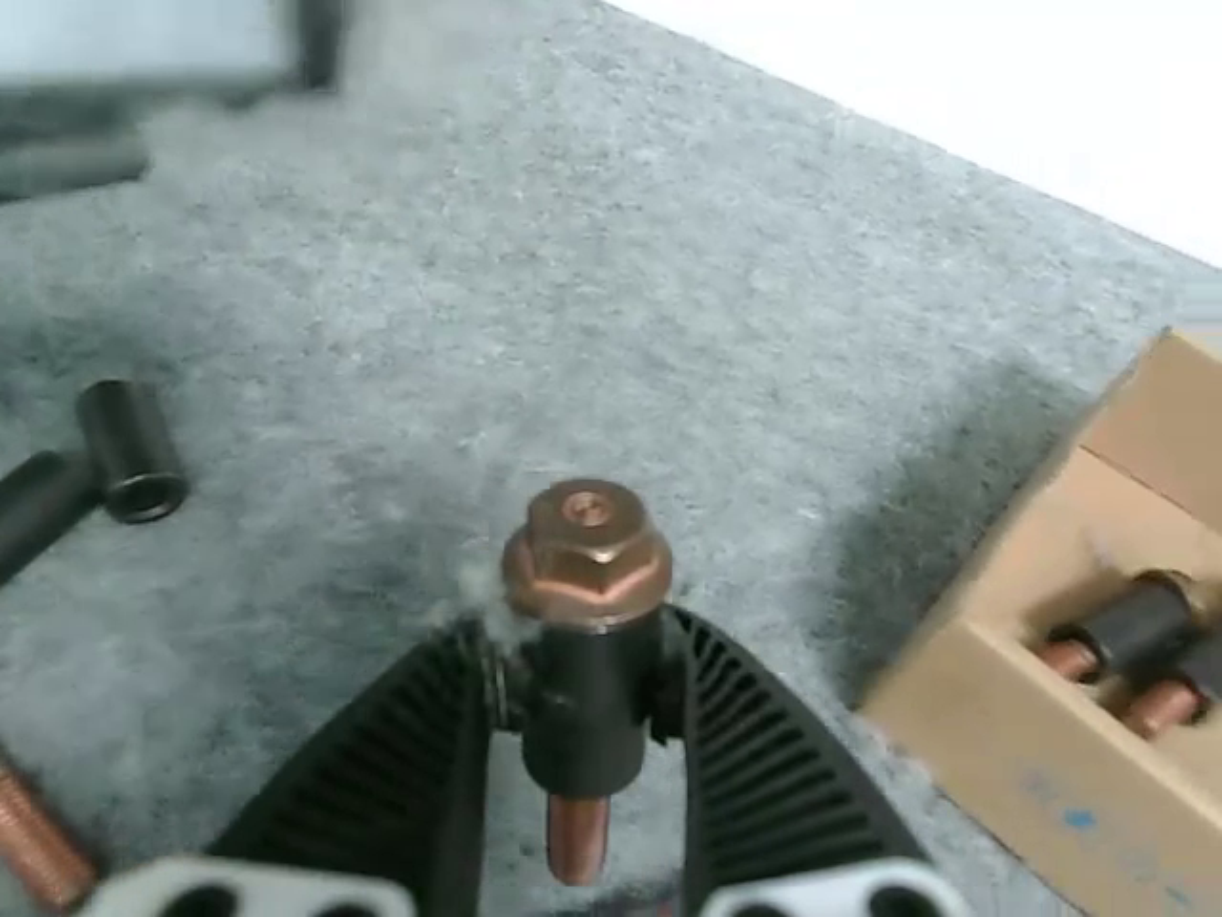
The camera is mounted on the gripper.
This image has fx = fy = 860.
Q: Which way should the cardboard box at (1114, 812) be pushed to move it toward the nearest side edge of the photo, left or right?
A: Right
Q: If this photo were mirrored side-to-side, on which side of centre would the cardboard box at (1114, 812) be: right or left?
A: Left
